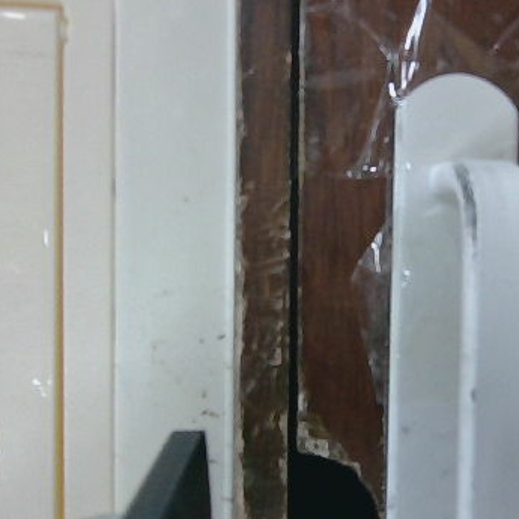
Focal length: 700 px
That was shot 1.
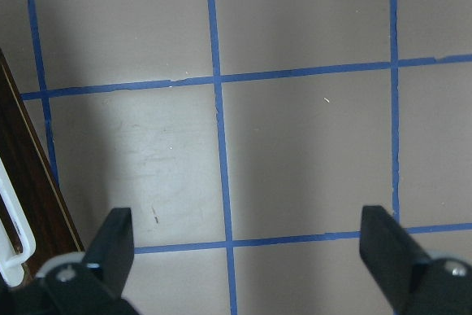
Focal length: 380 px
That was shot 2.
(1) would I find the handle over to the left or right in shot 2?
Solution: left
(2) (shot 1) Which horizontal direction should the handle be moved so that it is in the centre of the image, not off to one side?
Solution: left
